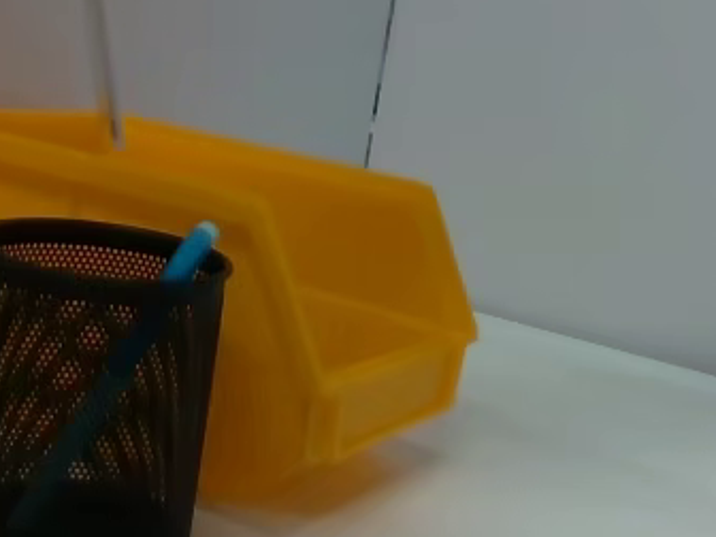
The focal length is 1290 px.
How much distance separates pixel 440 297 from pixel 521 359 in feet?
0.78

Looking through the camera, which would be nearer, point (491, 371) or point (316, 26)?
point (491, 371)

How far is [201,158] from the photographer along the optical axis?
2.038 ft

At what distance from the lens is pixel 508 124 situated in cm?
89.1

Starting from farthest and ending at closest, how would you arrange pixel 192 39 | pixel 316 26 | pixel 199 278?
pixel 316 26
pixel 192 39
pixel 199 278

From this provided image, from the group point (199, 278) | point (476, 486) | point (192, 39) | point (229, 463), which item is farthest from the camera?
point (192, 39)

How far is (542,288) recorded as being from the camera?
89.3cm

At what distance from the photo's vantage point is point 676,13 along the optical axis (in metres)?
0.84

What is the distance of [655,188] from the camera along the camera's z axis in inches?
33.57

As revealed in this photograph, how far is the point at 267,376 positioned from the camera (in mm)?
468

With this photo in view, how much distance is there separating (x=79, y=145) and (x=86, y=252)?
0.602 ft

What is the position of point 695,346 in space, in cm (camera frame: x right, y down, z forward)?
(22.3, 5.2, 85.2)

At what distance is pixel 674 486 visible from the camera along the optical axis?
604 mm

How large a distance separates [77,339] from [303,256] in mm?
223

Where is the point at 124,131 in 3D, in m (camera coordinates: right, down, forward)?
(-0.114, -0.067, 0.643)

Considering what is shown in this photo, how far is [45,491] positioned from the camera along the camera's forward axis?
0.40 meters

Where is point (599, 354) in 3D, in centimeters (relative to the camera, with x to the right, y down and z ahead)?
(15.7, 5.6, 83.8)

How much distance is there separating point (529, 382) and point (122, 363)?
0.39m

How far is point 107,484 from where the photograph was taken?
403 mm

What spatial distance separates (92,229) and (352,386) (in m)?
0.11

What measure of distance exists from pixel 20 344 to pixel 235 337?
3.88 inches

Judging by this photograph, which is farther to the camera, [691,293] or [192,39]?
[691,293]

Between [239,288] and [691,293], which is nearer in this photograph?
[239,288]
